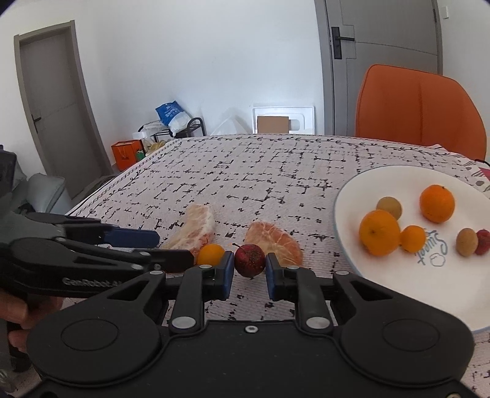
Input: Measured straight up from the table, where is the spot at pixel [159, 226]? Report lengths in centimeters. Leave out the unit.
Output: 0.0
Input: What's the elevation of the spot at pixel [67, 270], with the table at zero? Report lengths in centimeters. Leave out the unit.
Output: 9.1
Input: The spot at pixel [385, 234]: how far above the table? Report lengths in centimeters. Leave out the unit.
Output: 3.4
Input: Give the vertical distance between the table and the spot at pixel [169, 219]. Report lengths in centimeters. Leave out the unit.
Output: 0.0
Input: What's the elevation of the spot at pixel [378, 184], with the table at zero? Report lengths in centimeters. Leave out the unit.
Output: 2.7
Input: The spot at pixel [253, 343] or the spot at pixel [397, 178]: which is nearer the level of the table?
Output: spot at pixel [397, 178]
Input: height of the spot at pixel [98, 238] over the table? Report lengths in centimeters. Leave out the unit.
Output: 4.6
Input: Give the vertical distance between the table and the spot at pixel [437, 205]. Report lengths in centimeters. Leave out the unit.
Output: 2.8
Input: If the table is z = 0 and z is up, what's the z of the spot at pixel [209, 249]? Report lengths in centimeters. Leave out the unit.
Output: 1.9
